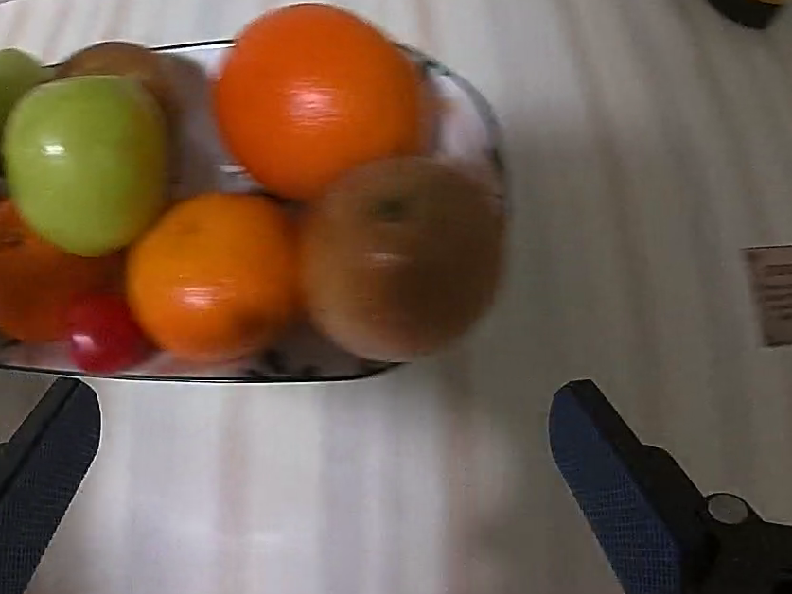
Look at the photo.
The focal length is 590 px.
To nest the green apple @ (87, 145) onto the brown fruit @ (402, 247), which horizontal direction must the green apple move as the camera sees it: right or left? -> right
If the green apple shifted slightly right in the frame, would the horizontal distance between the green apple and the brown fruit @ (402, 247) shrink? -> yes
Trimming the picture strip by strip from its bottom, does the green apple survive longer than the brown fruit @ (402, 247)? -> yes
